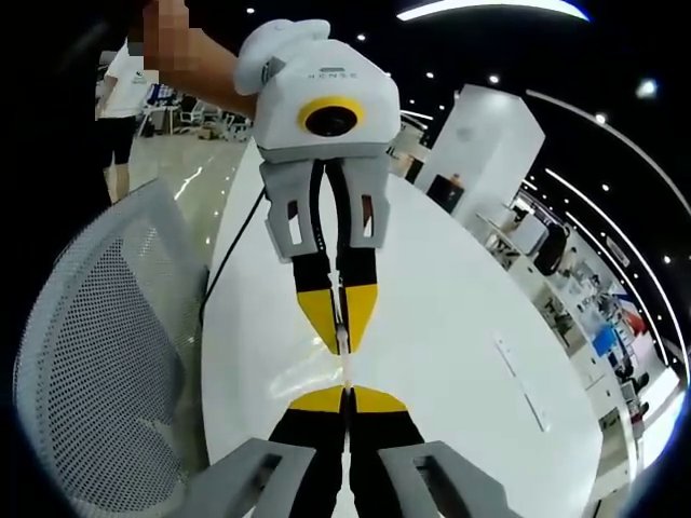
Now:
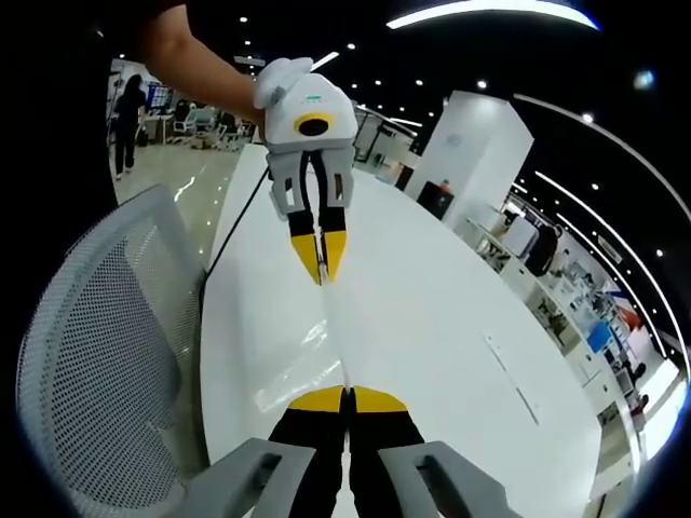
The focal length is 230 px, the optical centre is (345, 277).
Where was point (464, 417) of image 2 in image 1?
[472, 425]
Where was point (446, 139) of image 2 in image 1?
[457, 133]
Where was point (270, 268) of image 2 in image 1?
[276, 266]
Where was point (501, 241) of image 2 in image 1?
[510, 237]
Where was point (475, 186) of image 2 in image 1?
[486, 181]
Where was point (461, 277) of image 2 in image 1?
[472, 276]
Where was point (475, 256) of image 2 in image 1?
[486, 253]
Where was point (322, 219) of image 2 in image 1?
moved
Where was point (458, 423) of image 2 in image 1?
[465, 432]
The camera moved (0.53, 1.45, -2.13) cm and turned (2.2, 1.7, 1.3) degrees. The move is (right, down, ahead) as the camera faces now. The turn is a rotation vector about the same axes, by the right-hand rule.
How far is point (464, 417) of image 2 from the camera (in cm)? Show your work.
Match in image 1: (472, 425)
Lens distortion: too large to triangulate
Depth: about 28.4 cm
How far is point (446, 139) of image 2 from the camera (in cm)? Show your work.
Match in image 1: (457, 133)
Lens distortion: too large to triangulate
Depth: about 223.6 cm
